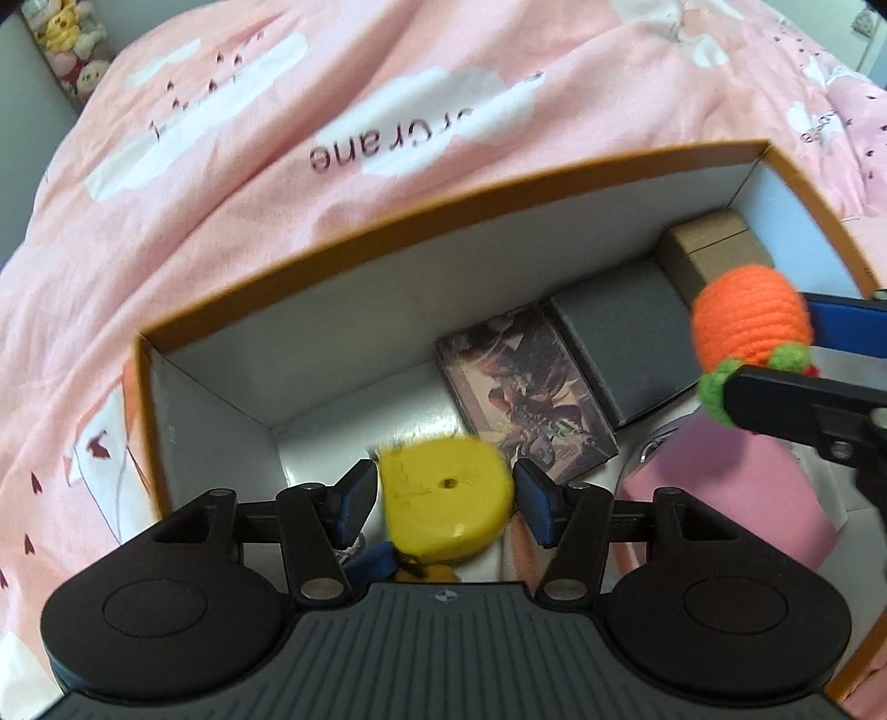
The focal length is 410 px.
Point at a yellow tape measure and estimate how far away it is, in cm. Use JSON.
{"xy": [443, 501], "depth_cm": 13.3}
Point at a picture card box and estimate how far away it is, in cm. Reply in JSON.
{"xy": [521, 382], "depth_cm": 18.9}
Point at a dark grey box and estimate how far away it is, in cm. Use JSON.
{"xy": [621, 338], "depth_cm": 18.6}
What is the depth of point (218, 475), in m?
0.126
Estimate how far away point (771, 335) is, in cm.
8.7
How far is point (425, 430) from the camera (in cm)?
20.2
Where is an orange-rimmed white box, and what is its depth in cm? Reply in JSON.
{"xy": [388, 221], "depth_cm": 11.3}
